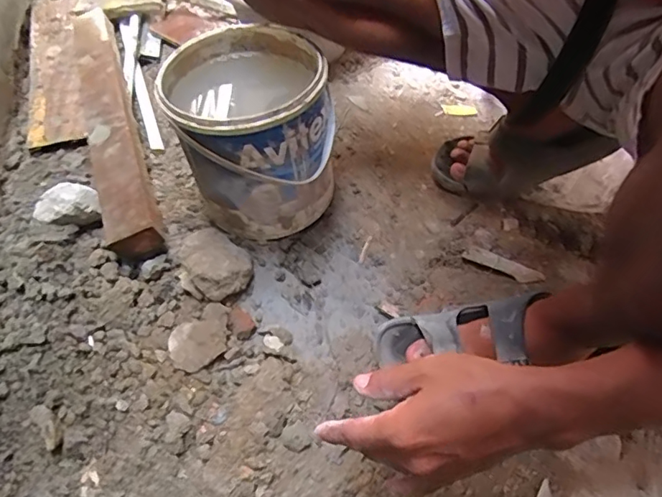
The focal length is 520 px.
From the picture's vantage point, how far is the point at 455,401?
320 millimetres

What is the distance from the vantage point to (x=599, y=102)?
0.46m

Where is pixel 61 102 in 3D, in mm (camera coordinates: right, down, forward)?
(-413, -224, 790)

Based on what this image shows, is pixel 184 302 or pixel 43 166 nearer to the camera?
pixel 184 302

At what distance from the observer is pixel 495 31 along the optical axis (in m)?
0.47

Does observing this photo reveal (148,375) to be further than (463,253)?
No

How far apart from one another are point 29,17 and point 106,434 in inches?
28.90

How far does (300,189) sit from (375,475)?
1.028 feet

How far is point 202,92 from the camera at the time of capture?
0.63 meters

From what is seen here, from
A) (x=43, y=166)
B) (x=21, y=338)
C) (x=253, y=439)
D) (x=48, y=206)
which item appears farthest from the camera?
(x=43, y=166)

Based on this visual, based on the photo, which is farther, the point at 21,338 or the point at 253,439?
the point at 21,338

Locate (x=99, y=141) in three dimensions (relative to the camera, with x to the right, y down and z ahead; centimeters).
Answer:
(-31.1, -14.4, 69.4)

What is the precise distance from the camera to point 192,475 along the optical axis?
19.43 inches

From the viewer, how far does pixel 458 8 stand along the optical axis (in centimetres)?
47.6

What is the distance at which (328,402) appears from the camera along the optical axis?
53.3 centimetres

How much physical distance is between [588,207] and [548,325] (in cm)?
26.4

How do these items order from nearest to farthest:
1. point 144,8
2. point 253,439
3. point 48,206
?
point 253,439
point 48,206
point 144,8

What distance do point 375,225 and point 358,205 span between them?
3.9cm

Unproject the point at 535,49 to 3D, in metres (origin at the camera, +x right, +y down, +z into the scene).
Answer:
(0.184, -0.180, 0.465)

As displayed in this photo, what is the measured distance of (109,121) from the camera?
70.5cm

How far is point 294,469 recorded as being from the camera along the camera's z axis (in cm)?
49.8

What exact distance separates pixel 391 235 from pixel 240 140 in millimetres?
231

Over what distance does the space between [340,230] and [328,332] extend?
5.53 inches
